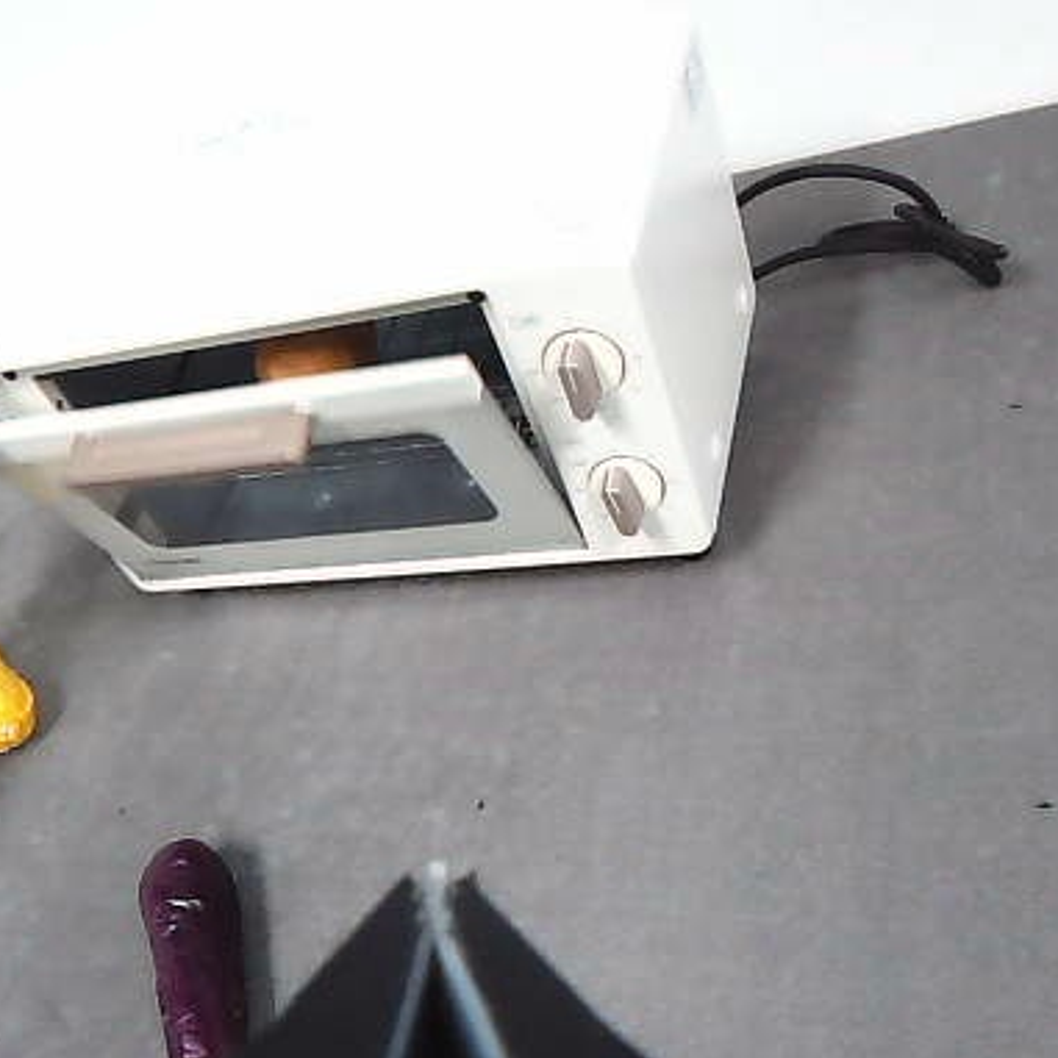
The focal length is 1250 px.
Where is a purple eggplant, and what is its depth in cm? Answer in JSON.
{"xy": [190, 909], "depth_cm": 58.6}
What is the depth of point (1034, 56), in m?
0.779
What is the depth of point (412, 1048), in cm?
10.5
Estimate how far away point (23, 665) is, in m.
0.809
